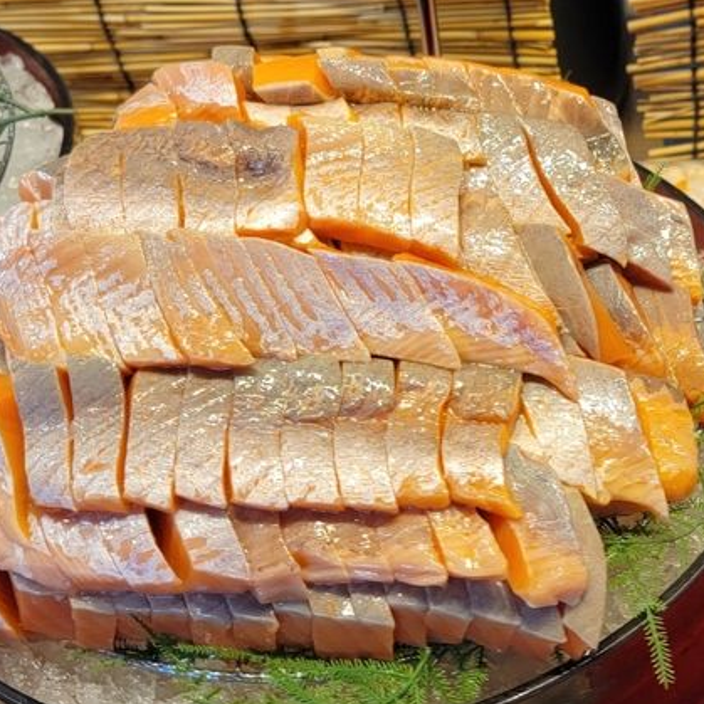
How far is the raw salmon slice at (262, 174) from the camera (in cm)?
51.3
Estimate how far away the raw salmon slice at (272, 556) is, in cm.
46.1
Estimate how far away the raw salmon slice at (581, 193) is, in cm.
53.0
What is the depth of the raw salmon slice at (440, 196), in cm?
50.3
